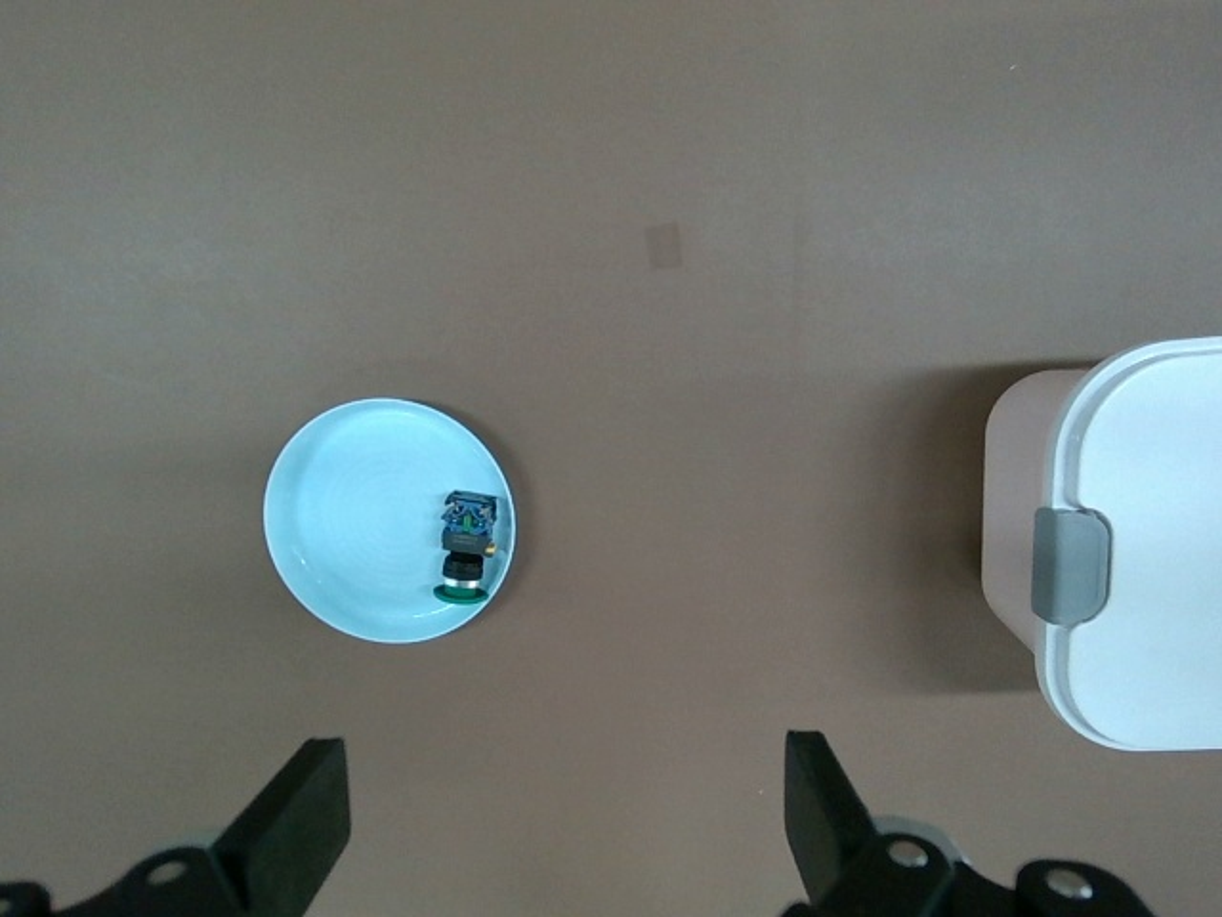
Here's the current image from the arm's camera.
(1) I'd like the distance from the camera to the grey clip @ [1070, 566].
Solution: approximately 0.40 m
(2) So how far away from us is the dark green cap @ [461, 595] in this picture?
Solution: approximately 0.54 m
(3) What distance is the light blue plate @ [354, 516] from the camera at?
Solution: approximately 0.56 m
